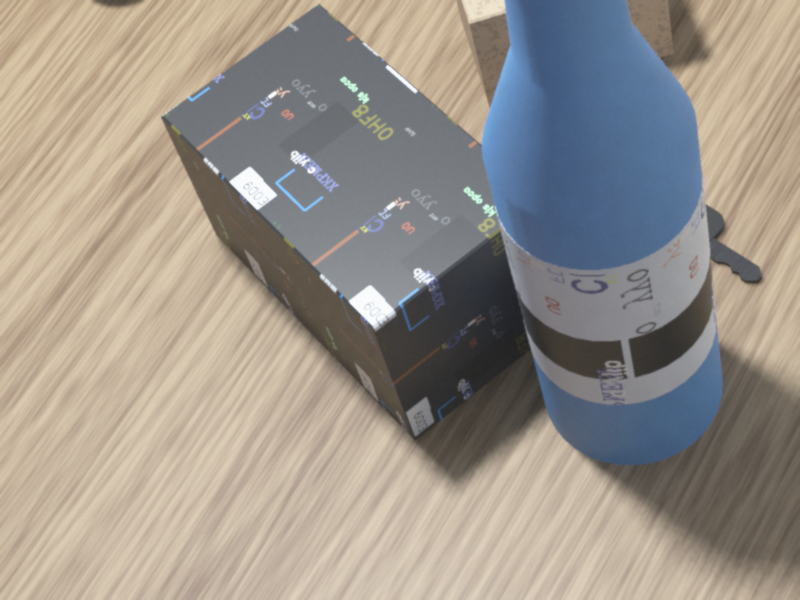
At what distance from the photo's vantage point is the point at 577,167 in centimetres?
49.8

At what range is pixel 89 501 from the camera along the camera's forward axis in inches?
25.73

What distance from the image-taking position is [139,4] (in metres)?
0.782

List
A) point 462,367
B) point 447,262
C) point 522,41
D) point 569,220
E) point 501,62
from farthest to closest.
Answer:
point 501,62 → point 462,367 → point 447,262 → point 569,220 → point 522,41

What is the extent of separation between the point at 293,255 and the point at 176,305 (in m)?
0.096

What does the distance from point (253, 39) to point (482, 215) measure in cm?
19.8

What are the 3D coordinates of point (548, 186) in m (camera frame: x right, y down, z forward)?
(0.040, -0.030, 0.505)

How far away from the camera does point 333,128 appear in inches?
24.79

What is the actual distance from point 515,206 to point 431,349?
0.105 meters

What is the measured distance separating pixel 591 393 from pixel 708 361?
0.132ft

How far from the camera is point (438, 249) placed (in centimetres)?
59.4

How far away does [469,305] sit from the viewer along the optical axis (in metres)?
0.610

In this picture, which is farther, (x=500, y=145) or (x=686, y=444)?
(x=686, y=444)

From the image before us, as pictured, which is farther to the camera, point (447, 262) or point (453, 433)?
point (453, 433)

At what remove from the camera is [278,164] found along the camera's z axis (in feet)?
2.053

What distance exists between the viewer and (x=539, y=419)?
0.637 m

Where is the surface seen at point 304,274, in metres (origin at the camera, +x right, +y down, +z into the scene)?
(-0.031, -0.008, 0.616)
